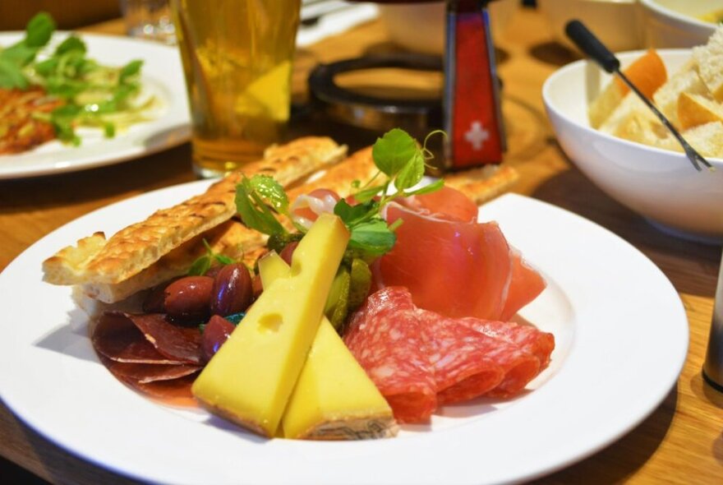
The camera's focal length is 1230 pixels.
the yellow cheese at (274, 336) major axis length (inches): 3.2
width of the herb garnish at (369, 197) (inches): 1.9
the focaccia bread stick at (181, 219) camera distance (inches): 20.3
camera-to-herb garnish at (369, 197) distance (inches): 20.9
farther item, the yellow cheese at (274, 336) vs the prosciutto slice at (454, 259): prosciutto slice
